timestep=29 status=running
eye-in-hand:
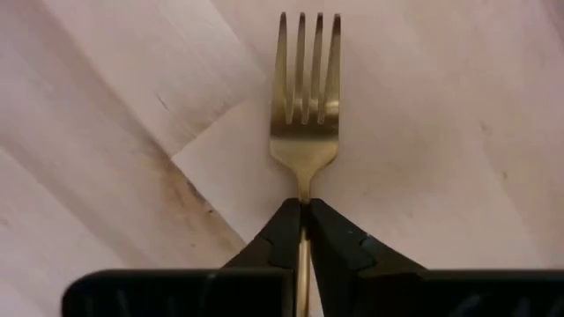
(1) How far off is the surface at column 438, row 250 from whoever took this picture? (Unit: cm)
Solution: The depth is 10.6cm.
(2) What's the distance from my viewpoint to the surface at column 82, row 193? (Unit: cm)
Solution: The camera is 10.3cm from the surface at column 82, row 193.
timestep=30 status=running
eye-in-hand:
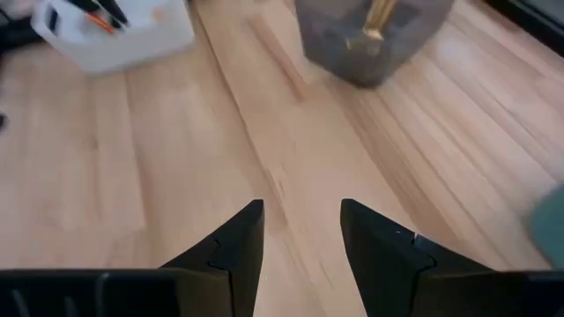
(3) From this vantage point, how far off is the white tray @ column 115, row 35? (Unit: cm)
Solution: It's 38.3cm away.
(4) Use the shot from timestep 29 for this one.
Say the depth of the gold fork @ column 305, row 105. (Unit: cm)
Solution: About 9.1cm from the camera.
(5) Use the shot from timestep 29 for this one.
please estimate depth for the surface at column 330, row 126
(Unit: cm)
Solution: Its depth is about 9.2cm.
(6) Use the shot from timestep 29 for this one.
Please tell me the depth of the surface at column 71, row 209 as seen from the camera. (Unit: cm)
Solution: Approximately 10.5cm.
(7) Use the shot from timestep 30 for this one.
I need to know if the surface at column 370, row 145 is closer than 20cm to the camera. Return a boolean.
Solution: False
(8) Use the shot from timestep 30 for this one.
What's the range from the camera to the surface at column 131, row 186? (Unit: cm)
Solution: 32.4cm, roughly.
